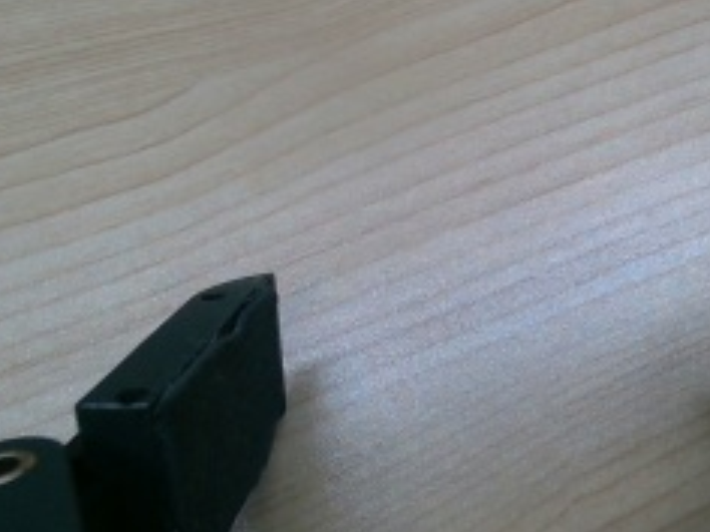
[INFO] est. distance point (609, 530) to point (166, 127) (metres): 0.11
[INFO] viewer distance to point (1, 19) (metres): 0.16
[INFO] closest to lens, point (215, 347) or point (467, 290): point (215, 347)
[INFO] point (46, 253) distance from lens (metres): 0.13
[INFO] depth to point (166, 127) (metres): 0.14
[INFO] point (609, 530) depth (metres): 0.09
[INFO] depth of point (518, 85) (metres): 0.14
